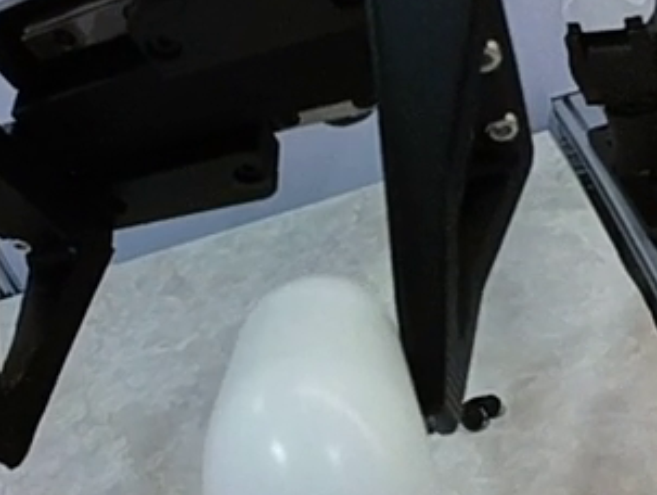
[request] camera to the spot at pixel (642,424) distance pls
Use cm. Digits only.
[reply] 37.8
[request] camera to the spot at pixel (187,176) distance pls
Use cm. Digits only.
[reply] 17.8
[request] camera to the spot at pixel (636,107) distance pls
Use cm. Digits only.
[reply] 53.1
[request] camera to the spot at pixel (174,231) distance pls
Use cm. Digits only.
[reply] 87.3
[request] camera to the spot at pixel (551,491) distance pls
Use cm. Digits only.
[reply] 36.5
[request] camera to the spot at pixel (298,233) distance pls
Use cm. Digits only.
[reply] 73.3
[request] Tell me the distance between the camera and the spot at pixel (497,185). Use cm. Digits only.
[reply] 14.6
[request] What's the length of the vector from the spot at pixel (298,233) to the spot at pixel (497,185)? Use cm. Digits only.
[reply] 59.0
